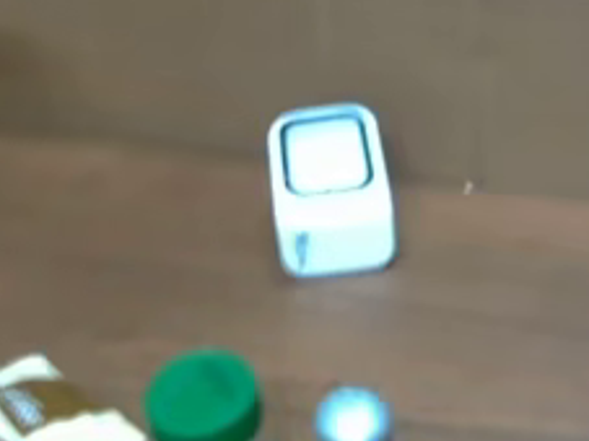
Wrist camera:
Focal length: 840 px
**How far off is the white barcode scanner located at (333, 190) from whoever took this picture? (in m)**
0.660 m

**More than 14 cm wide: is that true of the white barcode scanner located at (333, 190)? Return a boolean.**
False

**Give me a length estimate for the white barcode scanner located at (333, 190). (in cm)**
14.0 cm

